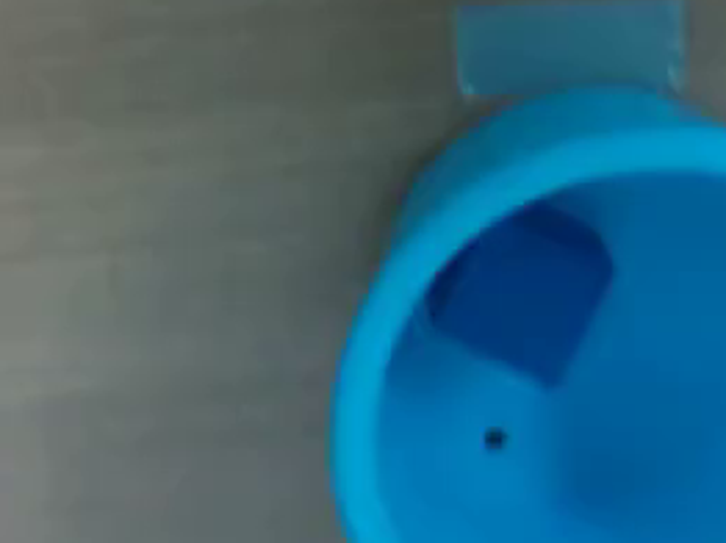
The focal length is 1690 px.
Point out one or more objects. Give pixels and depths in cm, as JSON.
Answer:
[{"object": "dark blue cube", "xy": [522, 295], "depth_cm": 30.2}]

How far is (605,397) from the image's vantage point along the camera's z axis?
0.338 meters

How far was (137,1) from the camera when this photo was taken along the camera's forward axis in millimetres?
319

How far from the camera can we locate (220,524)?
0.351 m

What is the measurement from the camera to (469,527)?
317 millimetres

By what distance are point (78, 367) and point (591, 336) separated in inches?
4.01

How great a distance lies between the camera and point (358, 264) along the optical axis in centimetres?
33.5

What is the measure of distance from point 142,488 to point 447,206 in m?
0.120

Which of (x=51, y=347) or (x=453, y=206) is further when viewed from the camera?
(x=51, y=347)

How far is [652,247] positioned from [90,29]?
116 millimetres

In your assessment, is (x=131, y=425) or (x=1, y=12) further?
(x=131, y=425)

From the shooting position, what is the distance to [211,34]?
1.054 ft

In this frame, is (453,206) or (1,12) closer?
(453,206)

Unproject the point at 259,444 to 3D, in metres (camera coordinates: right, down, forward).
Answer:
(-0.021, 0.035, 0.346)

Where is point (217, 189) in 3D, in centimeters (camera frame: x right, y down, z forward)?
(-2.8, -1.6, 33.0)

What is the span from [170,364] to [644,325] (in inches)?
3.71

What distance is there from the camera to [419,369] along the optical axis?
1.085 ft

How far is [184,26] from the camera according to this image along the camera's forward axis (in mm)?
321
